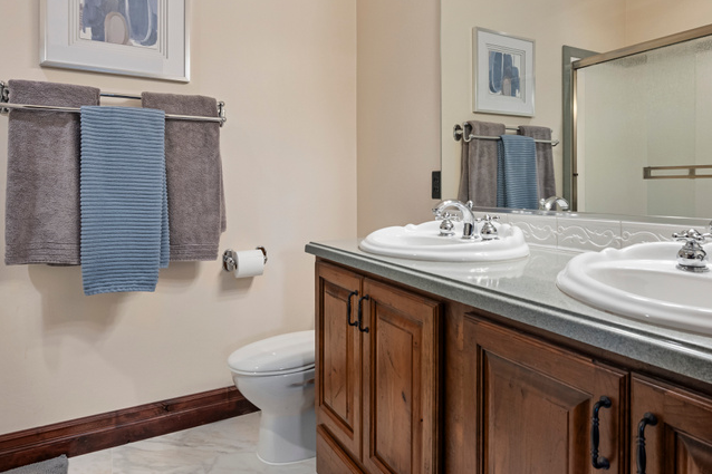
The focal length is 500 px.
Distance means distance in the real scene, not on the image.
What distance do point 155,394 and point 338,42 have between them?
1761mm

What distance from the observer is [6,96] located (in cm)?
173

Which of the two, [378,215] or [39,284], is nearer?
[39,284]

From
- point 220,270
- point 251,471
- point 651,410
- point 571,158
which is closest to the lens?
point 651,410

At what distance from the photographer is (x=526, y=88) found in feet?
4.91

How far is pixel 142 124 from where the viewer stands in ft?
6.08

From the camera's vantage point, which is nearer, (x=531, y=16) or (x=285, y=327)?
(x=531, y=16)

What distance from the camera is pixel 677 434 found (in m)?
0.64

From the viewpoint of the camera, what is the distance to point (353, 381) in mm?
1451

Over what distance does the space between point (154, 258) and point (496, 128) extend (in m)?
1.31

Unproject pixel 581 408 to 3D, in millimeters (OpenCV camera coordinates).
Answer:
(342, 255, 766)

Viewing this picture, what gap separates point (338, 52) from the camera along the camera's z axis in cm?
240

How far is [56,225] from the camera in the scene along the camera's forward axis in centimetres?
177

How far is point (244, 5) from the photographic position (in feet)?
7.05

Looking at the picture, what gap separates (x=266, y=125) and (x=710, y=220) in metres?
1.73

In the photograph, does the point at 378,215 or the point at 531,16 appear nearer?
the point at 531,16

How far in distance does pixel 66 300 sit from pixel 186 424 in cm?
70

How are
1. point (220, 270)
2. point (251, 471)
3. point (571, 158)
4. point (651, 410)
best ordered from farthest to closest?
point (220, 270) → point (251, 471) → point (571, 158) → point (651, 410)

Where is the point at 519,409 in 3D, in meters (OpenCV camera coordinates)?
(0.28, 0.29, 0.88)

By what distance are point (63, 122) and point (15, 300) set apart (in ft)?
2.17

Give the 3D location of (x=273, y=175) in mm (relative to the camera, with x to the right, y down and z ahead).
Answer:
(-369, -289, 2291)

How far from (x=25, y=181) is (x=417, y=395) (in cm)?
149

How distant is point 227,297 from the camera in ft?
7.38
